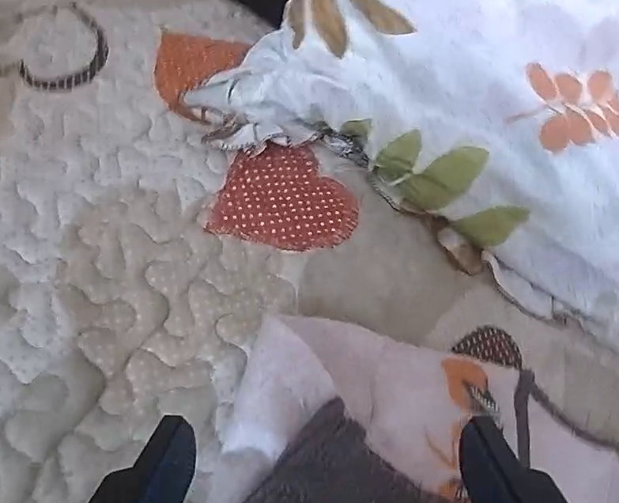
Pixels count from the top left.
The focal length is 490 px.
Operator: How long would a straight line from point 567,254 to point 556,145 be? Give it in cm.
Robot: 7.7cm.
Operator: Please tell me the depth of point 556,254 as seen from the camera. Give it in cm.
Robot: 30.1cm.
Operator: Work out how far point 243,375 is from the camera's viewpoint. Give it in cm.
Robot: 20.9cm.
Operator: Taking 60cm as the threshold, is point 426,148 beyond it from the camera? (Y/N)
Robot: N.
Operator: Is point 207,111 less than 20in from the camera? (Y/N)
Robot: Y.
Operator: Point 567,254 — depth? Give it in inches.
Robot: 11.8in.
